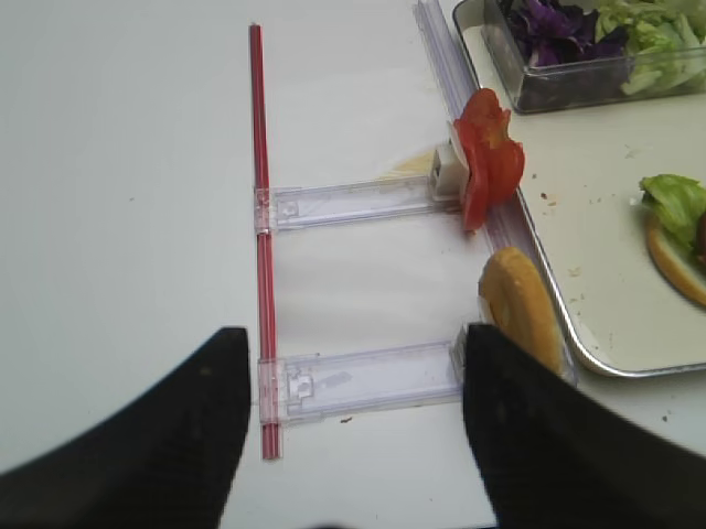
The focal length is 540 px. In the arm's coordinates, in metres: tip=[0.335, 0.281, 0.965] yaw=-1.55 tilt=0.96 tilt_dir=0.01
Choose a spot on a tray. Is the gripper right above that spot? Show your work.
Tray: at (626, 320)
Spot straight below the gripper: (347, 502)
Gap right in the picture ≈ 0.178 m
Gap up in the picture ≈ 0.103 m
Picture right, in the arm's axes = (cos(yaw), sin(yaw)) = (cos(-1.55), sin(-1.55)) = (0.021, -1.000)
Picture up, in the arm's axes = (-sin(yaw), cos(yaw)) = (1.000, 0.021)
Move = gap right × picture right + gap up × picture up = 0.178 × (0.021, -1.000) + 0.103 × (1.000, 0.021) = (0.107, -0.176) m
Goal = tip + move = (0.335, 0.281) + (0.107, -0.176) = (0.442, 0.105) m
Length of the move = √(0.107² + (-0.176)²) = 0.206 m
Lined up (within 0.02 m)? 0.206 ≥ 0.02, so no
